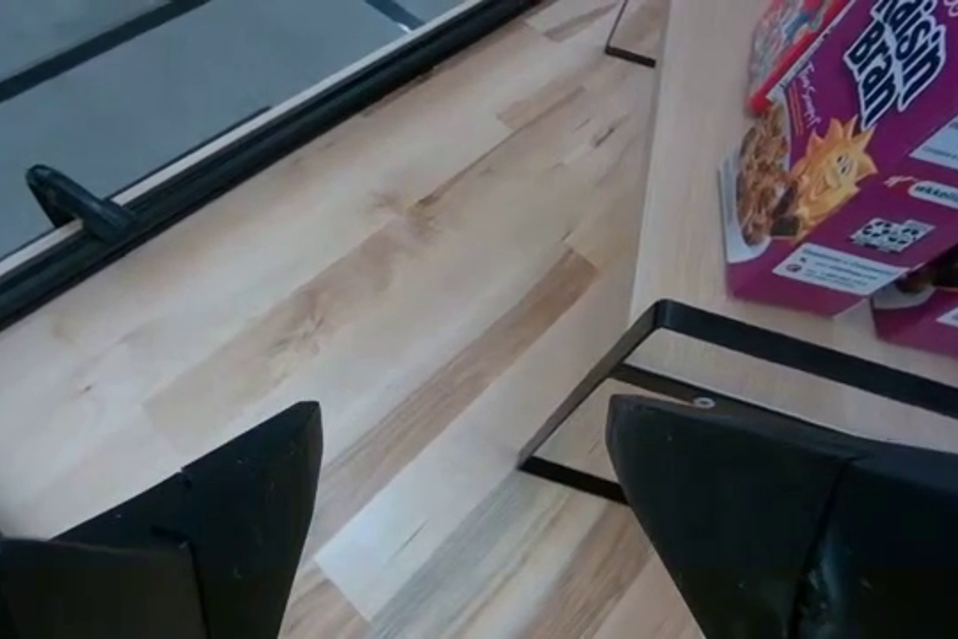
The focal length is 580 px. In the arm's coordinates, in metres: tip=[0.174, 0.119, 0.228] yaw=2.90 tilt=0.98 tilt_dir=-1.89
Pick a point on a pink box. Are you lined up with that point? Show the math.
Pink box: pixel (848, 169)
Where the gripper would land if lowered straight down: (381, 620)
Offset right in the image ≈ 0.125 m
Offset up in the image ≈ 0.093 m
Image right, in the arm's axes = (cos(yaw), sin(yaw)) = (cos(2.90), sin(2.90)) = (-0.971, 0.239)
Image up, in the arm's axes = (-sin(yaw), cos(yaw)) = (-0.239, -0.971)
Move = offset right × image right + offset up × image up = 0.125 × (-0.971, 0.239) + 0.093 × (-0.239, -0.971) = (-0.144, -0.060) m
Target = tip + move = (0.174, 0.119) + (-0.144, -0.060) = (0.030, 0.059) m
Distance to move = √((-0.144)² + (-0.060)²) = 0.156 m
Lined up (within 0.02 m)? 0.156 ≥ 0.02, so no
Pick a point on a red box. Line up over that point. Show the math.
Red box: pixel (792, 36)
Where the gripper would land if lowered straight down: (381, 620)
Offset right in the image ≈ 0.168 m
Offset up in the image ≈ 0.212 m
Image right, in the arm's axes = (cos(yaw), sin(yaw)) = (cos(2.90), sin(2.90)) = (-0.971, 0.239)
Image up, in the arm's axes = (-sin(yaw), cos(yaw)) = (-0.239, -0.971)
Move = offset right × image right + offset up × image up = 0.168 × (-0.971, 0.239) + 0.212 × (-0.239, -0.971) = (-0.214, -0.166) m
Target = tip + move = (0.174, 0.119) + (-0.214, -0.166) = (-0.040, -0.047) m
Distance to move = √((-0.214)² + (-0.166)²) = 0.271 m
Lined up before moving (within 0.02 m)? 0.271 ≥ 0.02, so no
